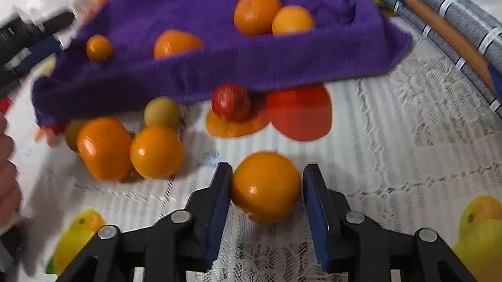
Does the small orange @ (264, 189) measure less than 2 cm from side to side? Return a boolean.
False
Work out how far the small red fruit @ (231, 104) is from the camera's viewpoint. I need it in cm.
14.8 cm
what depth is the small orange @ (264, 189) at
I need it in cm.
9.9 cm
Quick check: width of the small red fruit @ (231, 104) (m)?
0.024 m
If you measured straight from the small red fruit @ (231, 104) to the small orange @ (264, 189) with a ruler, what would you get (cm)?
6.4 cm
